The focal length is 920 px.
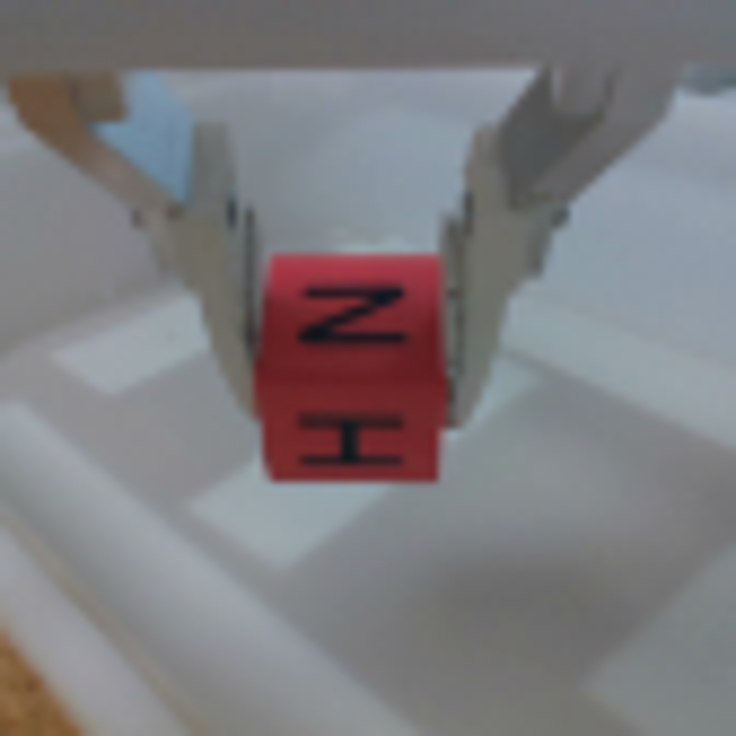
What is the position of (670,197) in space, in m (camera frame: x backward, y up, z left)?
(-0.367, 0.068, -0.116)

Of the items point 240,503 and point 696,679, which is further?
point 240,503

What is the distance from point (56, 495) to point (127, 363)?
3.35 inches

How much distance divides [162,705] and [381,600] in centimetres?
14.2

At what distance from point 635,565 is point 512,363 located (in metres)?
0.118

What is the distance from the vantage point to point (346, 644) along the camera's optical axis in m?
0.266

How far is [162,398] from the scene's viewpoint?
375mm

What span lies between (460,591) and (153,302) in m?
0.232

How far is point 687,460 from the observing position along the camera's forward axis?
32.5cm

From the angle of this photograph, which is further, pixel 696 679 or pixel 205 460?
pixel 205 460

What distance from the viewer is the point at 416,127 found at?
444 millimetres

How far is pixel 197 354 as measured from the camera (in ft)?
1.316

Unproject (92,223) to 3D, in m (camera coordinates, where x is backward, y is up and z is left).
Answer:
(-0.424, 0.067, 0.130)

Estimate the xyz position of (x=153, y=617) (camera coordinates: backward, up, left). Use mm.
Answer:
(-278, -75, 67)

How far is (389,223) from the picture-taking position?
47.3cm

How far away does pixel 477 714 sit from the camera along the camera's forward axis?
245mm

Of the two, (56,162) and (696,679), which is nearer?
(696,679)

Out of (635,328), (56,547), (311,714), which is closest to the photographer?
(311,714)

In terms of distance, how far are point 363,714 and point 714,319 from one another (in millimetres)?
215

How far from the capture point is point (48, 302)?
422 mm

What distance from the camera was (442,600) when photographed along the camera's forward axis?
27.7 cm

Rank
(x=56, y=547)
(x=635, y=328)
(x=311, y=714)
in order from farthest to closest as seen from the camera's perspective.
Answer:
1. (x=635, y=328)
2. (x=56, y=547)
3. (x=311, y=714)

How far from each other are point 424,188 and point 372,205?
1.39 inches
